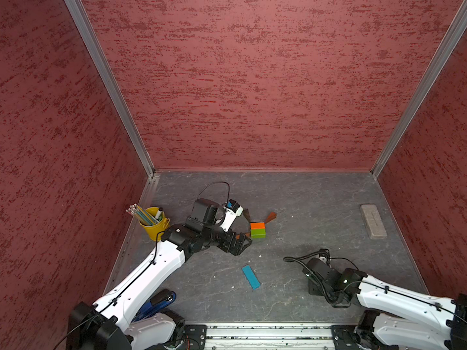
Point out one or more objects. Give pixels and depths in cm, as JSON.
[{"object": "dark brown triangular block", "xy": [246, 215], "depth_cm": 103.5}, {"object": "red-orange triangular block", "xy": [272, 215], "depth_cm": 103.8}, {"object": "bundle of pencils", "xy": [144, 216], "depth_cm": 89.1}]
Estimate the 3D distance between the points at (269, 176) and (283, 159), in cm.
11.4
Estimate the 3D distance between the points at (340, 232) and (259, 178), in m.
0.47
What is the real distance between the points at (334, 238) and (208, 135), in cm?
72.0
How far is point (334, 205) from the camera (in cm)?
109.7
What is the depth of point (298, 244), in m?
0.97
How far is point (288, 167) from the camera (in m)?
1.24
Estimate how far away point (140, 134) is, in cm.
109.9
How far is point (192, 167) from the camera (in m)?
1.25
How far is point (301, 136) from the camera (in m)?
1.09
